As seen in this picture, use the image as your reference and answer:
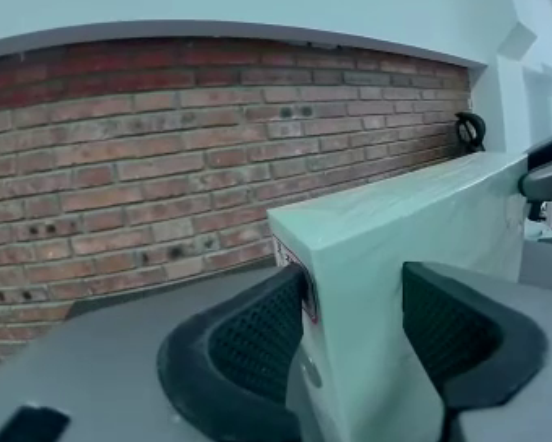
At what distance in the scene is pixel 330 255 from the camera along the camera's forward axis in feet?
0.30

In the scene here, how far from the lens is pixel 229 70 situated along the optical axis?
0.64 metres

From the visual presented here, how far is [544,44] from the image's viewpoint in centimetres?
97.2

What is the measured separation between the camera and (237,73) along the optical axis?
0.65m

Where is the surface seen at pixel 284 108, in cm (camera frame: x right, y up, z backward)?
(1.5, 34.5, -71.6)

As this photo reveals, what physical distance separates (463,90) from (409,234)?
4.688ft

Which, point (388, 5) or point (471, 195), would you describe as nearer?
point (471, 195)

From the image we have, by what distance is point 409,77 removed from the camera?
81.3 centimetres

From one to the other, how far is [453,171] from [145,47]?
77.9 cm

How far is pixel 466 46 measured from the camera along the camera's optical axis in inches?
27.89

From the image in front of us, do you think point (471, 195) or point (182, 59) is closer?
point (471, 195)

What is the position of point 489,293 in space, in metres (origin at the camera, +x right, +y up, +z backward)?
(0.060, -0.027, -0.058)

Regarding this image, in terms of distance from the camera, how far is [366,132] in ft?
2.69

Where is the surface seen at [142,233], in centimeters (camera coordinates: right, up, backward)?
(-37.0, -4.6, -70.2)

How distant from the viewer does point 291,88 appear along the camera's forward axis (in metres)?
0.70

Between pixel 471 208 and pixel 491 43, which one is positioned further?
pixel 491 43

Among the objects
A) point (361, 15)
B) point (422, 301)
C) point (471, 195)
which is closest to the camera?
point (422, 301)

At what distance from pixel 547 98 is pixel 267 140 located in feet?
8.20

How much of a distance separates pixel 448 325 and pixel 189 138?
28.25 inches

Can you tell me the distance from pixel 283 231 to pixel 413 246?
0.06m

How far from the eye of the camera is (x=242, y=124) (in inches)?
27.47

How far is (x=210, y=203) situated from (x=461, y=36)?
128.1 cm

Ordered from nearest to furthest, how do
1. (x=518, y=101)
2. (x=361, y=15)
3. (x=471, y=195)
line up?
(x=471, y=195), (x=361, y=15), (x=518, y=101)
